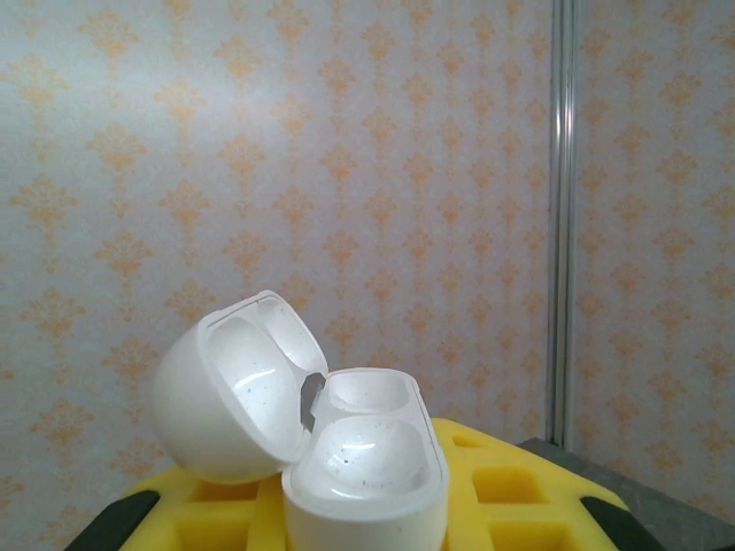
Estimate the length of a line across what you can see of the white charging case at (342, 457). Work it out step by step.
True size ≈ 4.3 cm
Opposite edges: (169, 351), (446, 521)
Size in the image = sqrt((446 - 169)^2 + (521 - 351)^2) = 325 px
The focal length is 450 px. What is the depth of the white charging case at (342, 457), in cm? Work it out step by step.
Depth = focal length * true size / size in the image = 450 * 4.3 / 325 = 6.0 cm
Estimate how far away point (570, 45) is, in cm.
85.6
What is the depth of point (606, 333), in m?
0.85
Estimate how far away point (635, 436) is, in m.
0.81
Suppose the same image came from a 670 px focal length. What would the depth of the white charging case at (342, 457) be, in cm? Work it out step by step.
Depth = focal length * true size / size in the image = 670 * 4.3 / 325 = 8.9 cm
